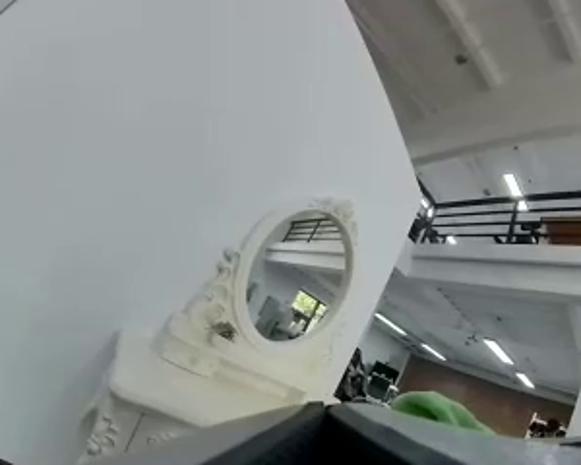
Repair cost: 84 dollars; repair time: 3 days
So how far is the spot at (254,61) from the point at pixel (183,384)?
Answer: 4.0 feet
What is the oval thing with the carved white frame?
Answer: A mirror
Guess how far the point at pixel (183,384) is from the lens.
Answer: 2.3 feet
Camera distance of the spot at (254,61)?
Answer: 3.7 feet
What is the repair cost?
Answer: 84 dollars
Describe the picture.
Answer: A tilted view shows an ornate white vanity with a mirror against a white wall, with a large room and an upper level with railings to the right.
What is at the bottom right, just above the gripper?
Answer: It is something bright green with a rounded top, partly hidden by the gripper.
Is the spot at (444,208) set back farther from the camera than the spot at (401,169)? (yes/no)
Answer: Yes
